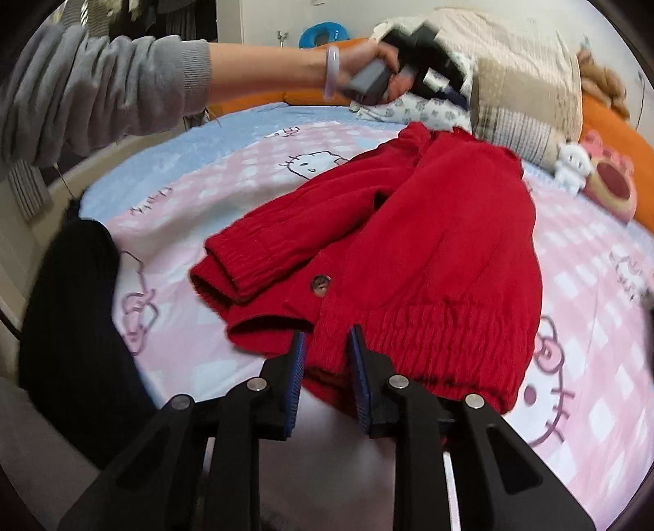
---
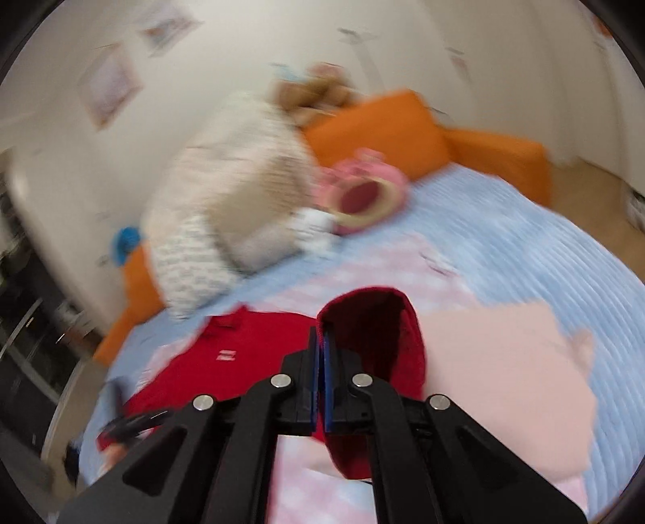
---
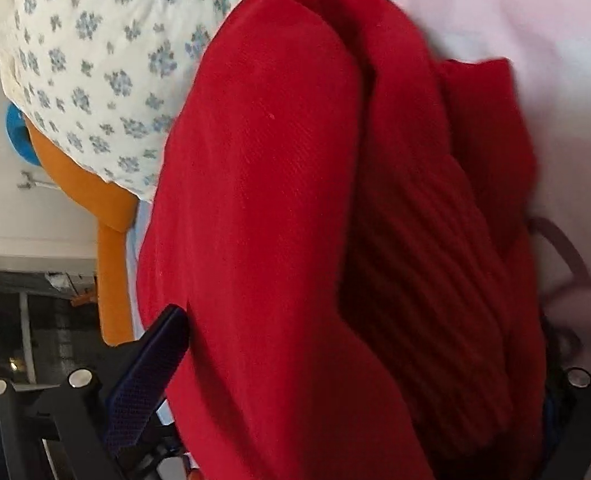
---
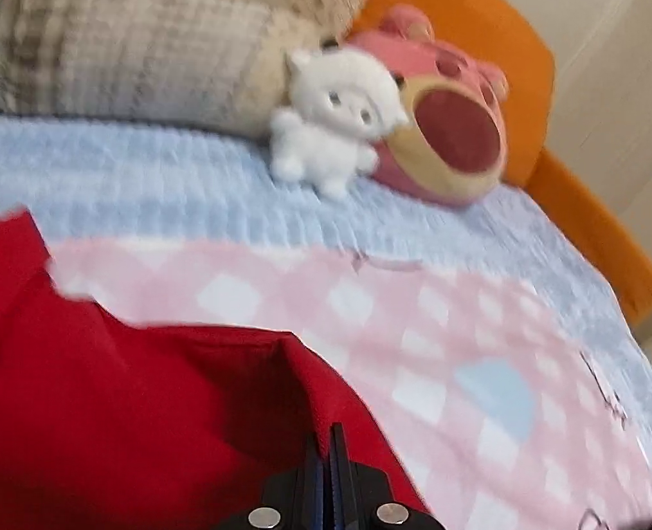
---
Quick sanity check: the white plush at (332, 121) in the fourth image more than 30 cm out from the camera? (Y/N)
Y
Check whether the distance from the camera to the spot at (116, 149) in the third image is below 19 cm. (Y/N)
N
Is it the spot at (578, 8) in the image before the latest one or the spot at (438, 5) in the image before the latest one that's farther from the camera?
the spot at (438, 5) in the image before the latest one
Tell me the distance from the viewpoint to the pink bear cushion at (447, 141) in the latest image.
48.7 cm
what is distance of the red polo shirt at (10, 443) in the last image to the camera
10.2 cm
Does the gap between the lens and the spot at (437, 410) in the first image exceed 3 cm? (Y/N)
Y
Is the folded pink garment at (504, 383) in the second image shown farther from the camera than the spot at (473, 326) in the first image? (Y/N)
Y
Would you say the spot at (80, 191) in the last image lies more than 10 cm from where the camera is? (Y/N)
Y
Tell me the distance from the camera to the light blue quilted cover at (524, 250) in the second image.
37.0 cm
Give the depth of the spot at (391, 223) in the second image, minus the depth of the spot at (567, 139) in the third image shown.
70.3 cm
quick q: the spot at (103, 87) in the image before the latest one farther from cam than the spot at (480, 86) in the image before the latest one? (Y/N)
Y
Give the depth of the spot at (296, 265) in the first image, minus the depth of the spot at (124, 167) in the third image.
-29.3 cm
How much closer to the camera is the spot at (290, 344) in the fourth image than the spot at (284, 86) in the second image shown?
71.0 cm
